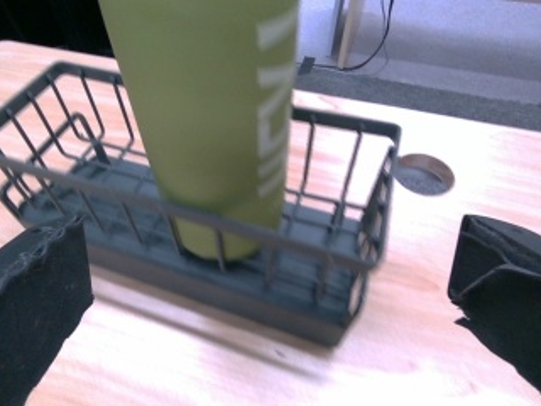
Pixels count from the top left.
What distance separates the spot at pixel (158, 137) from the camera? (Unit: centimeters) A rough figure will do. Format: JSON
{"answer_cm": 15}
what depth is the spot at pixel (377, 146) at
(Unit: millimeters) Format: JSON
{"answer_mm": 343}
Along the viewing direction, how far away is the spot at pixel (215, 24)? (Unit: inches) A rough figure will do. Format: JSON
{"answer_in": 4}
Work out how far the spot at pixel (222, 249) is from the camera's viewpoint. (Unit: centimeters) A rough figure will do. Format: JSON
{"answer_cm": 20}
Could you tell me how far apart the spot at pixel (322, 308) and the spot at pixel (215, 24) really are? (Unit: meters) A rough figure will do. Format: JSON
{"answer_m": 0.16}
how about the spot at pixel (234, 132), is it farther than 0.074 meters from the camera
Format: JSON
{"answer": true}
